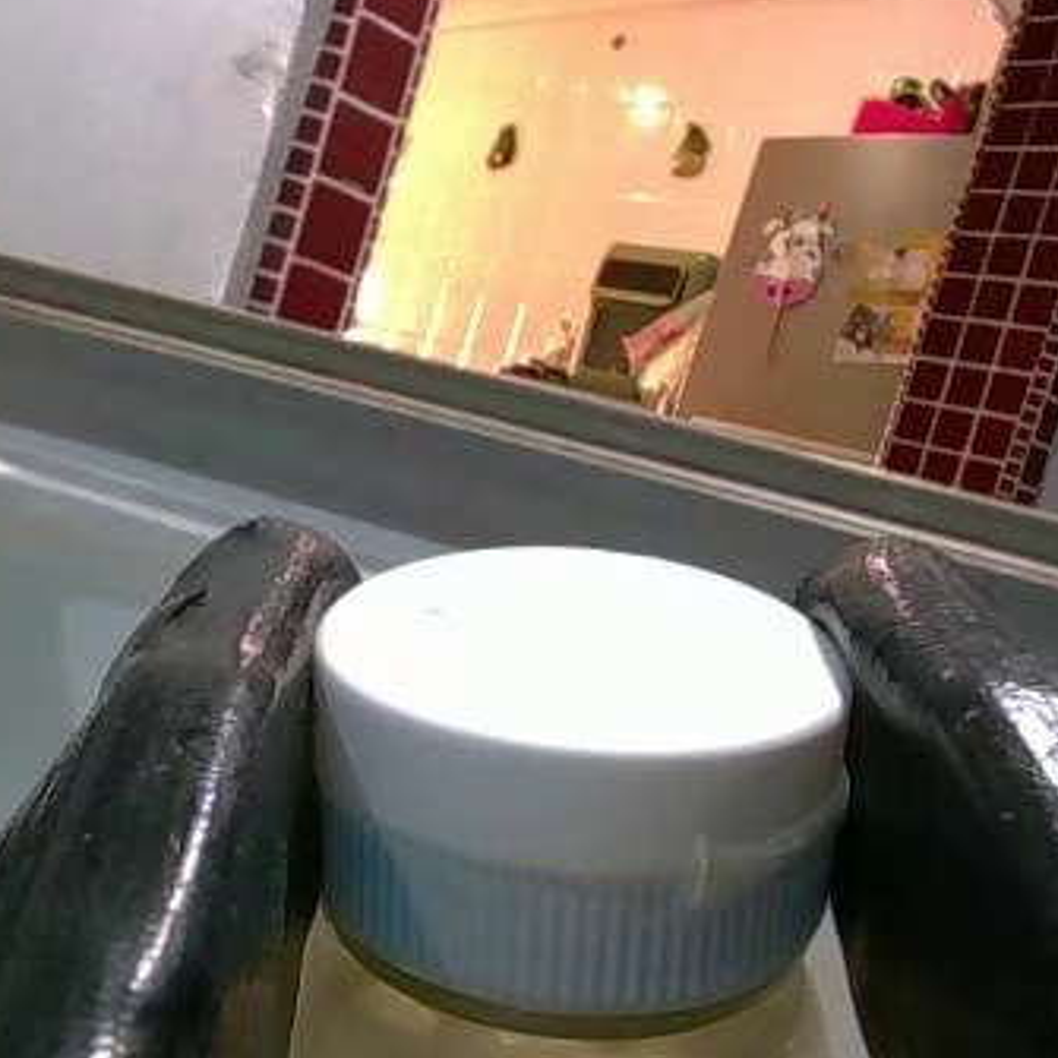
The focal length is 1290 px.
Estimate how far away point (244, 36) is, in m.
0.739
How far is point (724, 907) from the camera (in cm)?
7.4
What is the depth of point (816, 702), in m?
0.078
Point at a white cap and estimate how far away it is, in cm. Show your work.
Location: (579, 746)
Opposite edges: (323, 783), (841, 783)
Span in pixels = 841 − 323 = 518 px
Real span ≈ 3.1 cm
Distance from the camera = focal length × real span ÷ span in pixels = 1290 × 3.1 ÷ 518 = 7.7 cm
